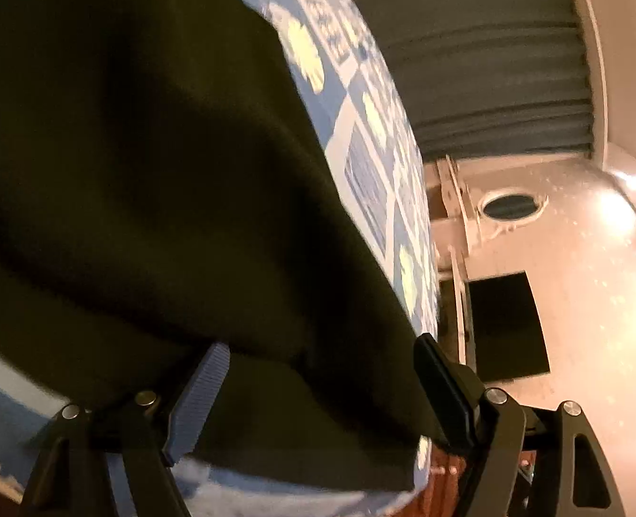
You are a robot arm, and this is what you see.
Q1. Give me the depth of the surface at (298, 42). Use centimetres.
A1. about 28.9 cm

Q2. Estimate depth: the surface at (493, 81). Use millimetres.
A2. about 2211 mm

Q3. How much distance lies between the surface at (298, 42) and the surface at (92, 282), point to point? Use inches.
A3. about 13.8 in

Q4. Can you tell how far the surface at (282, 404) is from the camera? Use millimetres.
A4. about 150 mm

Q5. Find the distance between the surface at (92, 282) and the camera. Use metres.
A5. about 0.075 m

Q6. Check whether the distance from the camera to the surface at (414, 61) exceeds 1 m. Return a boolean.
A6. true

